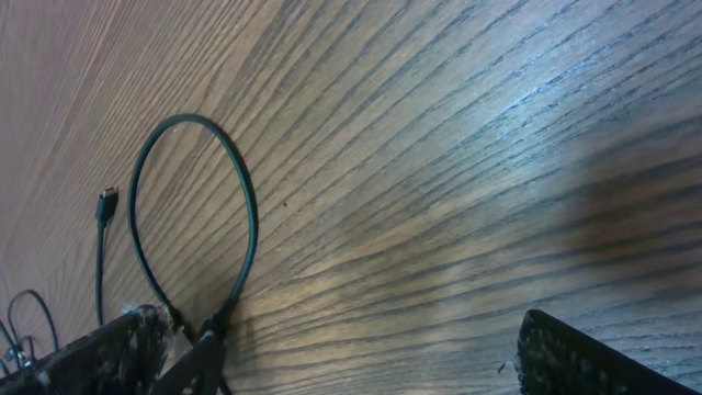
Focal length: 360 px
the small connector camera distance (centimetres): 27.8
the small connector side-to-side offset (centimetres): 19.0 left
